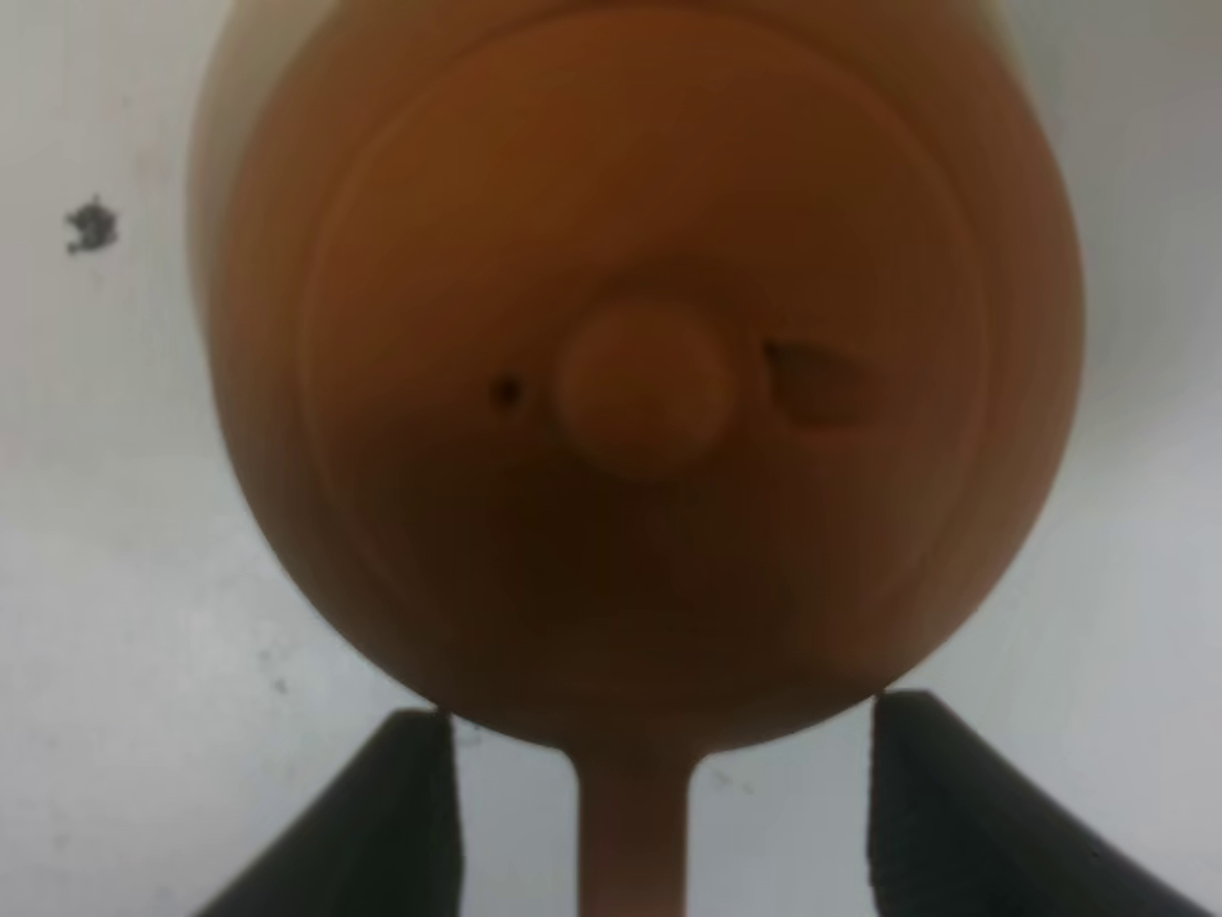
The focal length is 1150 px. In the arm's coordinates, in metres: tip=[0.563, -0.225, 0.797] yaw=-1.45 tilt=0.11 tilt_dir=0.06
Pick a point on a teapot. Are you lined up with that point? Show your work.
Teapot: pixel (640, 383)
Going straight down, the gripper lands at: (634, 571)
Gap right in the image ≈ -0.002 m
Gap up in the image ≈ 0.044 m
Image right, in the arm's axes = (cos(yaw), sin(yaw)) = (cos(-1.45), sin(-1.45)) = (0.121, -0.993)
Image up, in the arm's axes = (-sin(yaw), cos(yaw)) = (0.993, 0.121)
Move = gap right · image right + gap up · image up = -0.002 · (0.121, -0.993) + 0.044 · (0.993, 0.121) = (0.043, 0.007) m
Goal = tip + move = (0.563, -0.225) + (0.043, 0.007) = (0.606, -0.218) m
Length of the move = √(0.043² + 0.007²) = 0.044 m
Lined up (within 0.02 m)? 0.044 ≥ 0.02, so no
